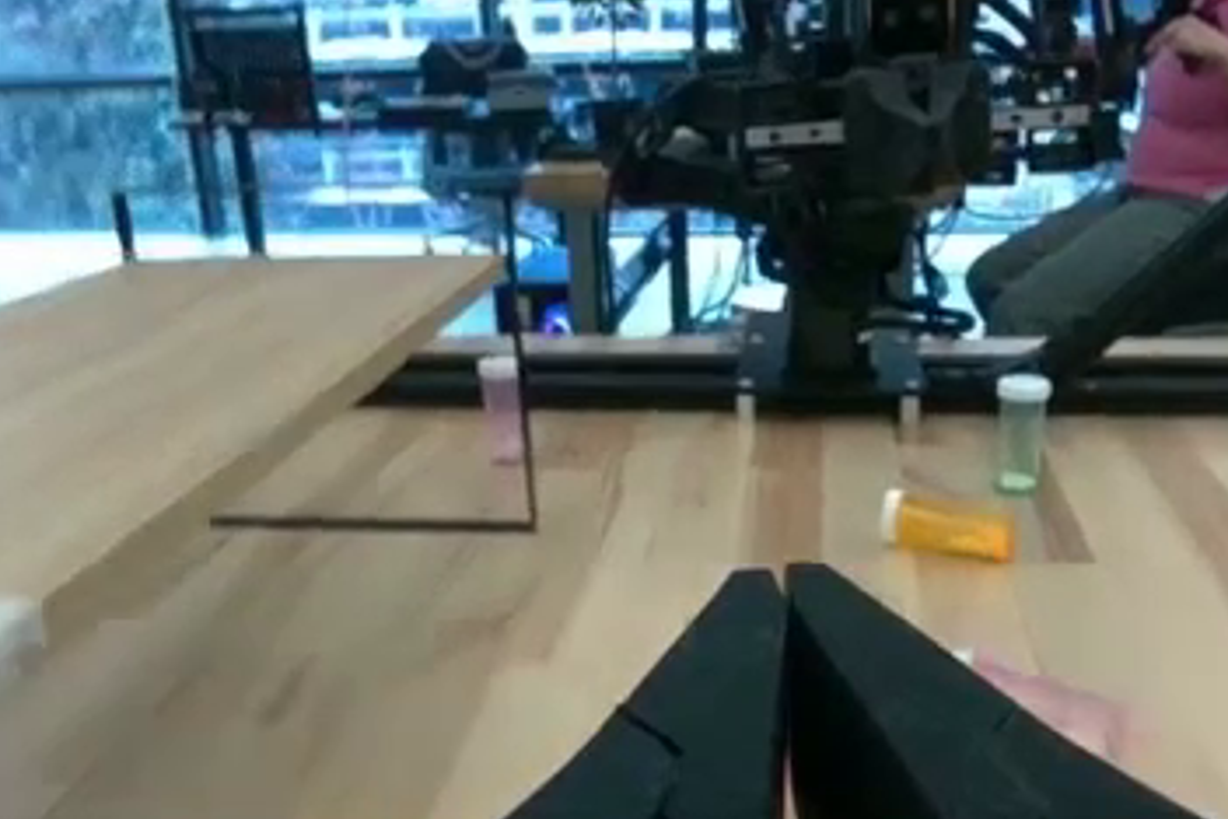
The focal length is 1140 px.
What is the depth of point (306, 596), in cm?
53.5
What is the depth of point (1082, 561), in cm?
54.6
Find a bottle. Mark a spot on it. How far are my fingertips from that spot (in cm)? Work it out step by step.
Where the fingertips would meet: pixel (774, 618), depth ≈ 11.0 cm
Bottle: pixel (932, 526), depth ≈ 55.9 cm
Ahead = object depth - fingertip depth = 55.9 - 11.0 = 44.9 cm
Right of the fingertips ≈ 11.9 cm
Down from the fingertips ≈ 3.4 cm
Distance = sqrt(ahead^2 + right^2 + down^2) = sqrt(44.9^2 + 11.9^2 + 3.4^2) = 46.6 cm
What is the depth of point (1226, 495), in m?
0.61
